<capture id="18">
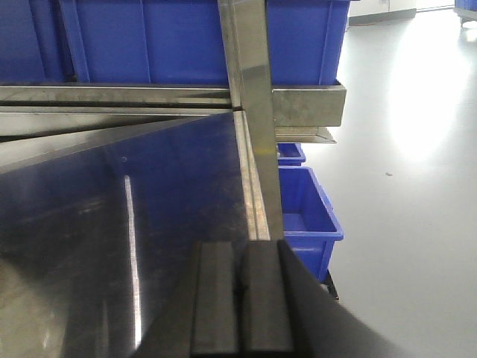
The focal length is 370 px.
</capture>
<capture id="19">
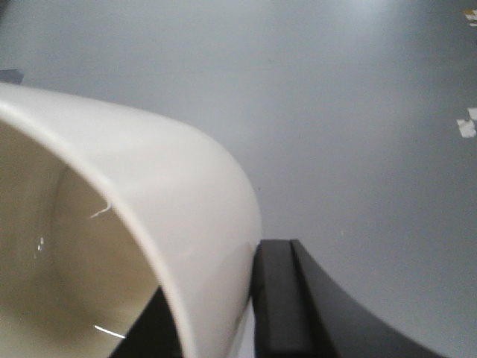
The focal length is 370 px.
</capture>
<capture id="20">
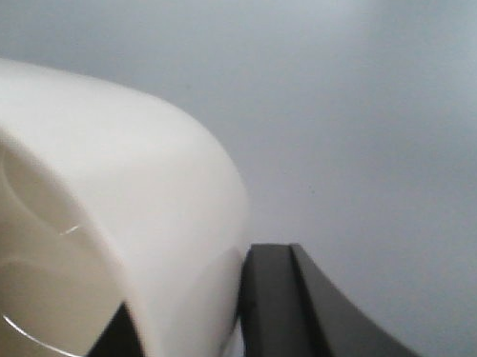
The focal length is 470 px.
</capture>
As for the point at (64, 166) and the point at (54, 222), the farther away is the point at (54, 222).
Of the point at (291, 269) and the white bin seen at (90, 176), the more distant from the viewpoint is the point at (291, 269).
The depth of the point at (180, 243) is 9 cm.
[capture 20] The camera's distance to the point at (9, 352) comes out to 16 cm.
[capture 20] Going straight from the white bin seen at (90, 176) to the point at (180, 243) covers 2 cm.
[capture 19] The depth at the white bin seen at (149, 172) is 8 cm.
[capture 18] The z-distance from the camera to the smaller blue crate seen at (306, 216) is 156 cm.
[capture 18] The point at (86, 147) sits 55 cm from the camera.
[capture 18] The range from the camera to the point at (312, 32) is 56 cm.
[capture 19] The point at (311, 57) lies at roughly 103 cm from the camera.
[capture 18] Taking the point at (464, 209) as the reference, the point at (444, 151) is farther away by 57 cm.
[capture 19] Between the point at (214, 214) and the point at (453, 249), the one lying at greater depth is the point at (453, 249).
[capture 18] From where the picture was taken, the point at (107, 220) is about 35 cm away.
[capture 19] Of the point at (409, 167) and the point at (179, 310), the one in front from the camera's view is the point at (179, 310).
